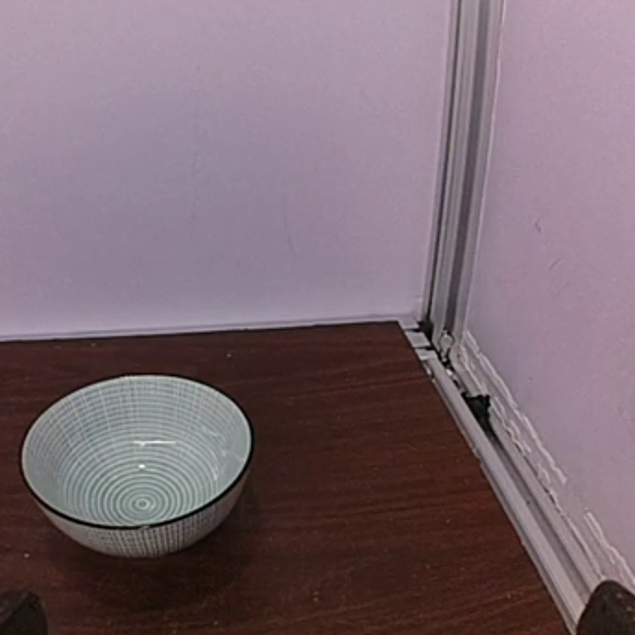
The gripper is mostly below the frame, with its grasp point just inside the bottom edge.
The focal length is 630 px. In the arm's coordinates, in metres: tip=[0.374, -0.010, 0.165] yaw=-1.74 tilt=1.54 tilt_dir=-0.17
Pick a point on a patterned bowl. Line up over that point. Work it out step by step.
Patterned bowl: pixel (133, 462)
Spot straight below the gripper: below the image
Offset right in the image ≈ -0.089 m
Offset up in the image ≈ 0.185 m
Image right, in the arm's axes = (cos(yaw), sin(yaw)) = (cos(-1.74), sin(-1.74)) = (-0.168, -0.986)
Image up, in the arm's axes = (-sin(yaw), cos(yaw)) = (0.986, -0.168)
Move = offset right · image right + offset up · image up = -0.089 · (-0.168, -0.986) + 0.185 · (0.986, -0.168) = (0.197, 0.057) m
Goal = tip + move = (0.374, -0.010) + (0.197, 0.057) = (0.571, 0.047) m
Length of the move = √(0.197² + 0.057²) = 0.205 m
Already lined up (within 0.02 m)? 0.205 ≥ 0.02, so no
